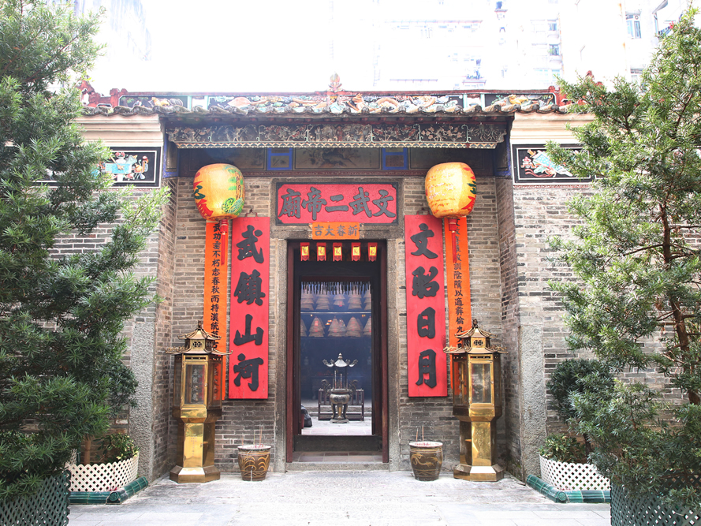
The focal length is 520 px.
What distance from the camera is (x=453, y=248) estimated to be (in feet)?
22.1

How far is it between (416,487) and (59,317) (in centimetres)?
399

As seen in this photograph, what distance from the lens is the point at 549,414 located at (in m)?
5.83

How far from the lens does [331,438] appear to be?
7.87 metres

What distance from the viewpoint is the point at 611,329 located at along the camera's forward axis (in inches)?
127

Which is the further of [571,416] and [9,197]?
[571,416]

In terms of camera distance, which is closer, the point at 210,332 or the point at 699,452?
the point at 699,452

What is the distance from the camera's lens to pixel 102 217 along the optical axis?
364 centimetres

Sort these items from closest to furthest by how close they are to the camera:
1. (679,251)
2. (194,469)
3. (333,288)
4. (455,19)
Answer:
(679,251) < (194,469) < (333,288) < (455,19)

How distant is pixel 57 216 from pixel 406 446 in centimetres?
472

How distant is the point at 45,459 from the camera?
3088mm

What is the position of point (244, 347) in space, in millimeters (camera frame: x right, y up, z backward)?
(-1308, -1044, -6434)

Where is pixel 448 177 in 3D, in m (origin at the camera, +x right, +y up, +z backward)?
(1.19, 1.04, -6.38)

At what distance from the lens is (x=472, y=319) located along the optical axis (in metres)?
6.46

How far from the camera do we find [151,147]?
623 centimetres

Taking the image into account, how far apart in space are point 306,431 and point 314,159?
5188 mm

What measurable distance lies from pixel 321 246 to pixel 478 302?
215 centimetres

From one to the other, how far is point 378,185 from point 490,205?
4.94ft

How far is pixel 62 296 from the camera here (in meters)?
3.28

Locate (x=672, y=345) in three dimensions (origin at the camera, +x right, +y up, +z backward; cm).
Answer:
(214, -55, -353)

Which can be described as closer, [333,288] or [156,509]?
[156,509]

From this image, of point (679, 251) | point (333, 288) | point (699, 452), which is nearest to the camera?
point (699, 452)

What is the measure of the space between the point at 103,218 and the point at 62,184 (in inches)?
13.2
